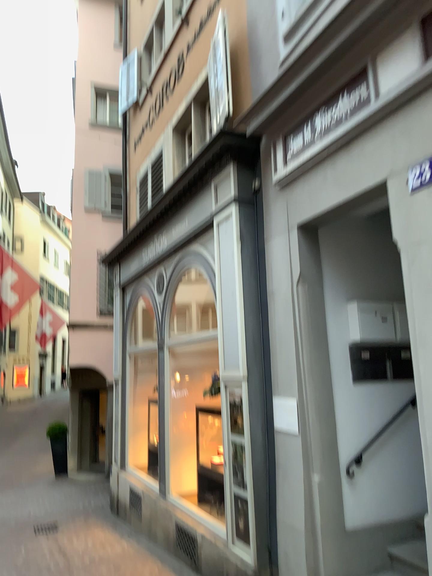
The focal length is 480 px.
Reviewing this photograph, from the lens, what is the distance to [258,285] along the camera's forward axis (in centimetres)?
460

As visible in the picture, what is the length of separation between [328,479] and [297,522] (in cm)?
43

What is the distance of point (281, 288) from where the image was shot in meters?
4.18

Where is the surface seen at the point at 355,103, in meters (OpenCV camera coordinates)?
(0.97, -1.23, 3.30)

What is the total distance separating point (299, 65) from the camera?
3535 millimetres

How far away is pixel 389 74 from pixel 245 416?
3036 mm

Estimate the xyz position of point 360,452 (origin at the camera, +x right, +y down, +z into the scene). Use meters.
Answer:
(1.19, 1.40, 3.92)

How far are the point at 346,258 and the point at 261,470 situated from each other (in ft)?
6.58

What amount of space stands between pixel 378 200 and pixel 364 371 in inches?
59.6

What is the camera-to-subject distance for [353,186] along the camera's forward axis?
3.42 m

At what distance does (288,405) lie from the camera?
4.00m

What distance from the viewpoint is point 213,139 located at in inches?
186

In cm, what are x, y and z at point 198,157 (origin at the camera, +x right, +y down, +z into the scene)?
(-17, -128, 491)

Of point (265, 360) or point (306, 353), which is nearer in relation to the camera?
point (306, 353)

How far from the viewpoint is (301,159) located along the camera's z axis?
3.90 meters

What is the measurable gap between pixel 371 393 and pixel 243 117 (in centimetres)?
266

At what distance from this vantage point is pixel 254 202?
478cm

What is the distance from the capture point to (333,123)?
353 centimetres

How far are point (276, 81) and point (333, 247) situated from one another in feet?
4.82
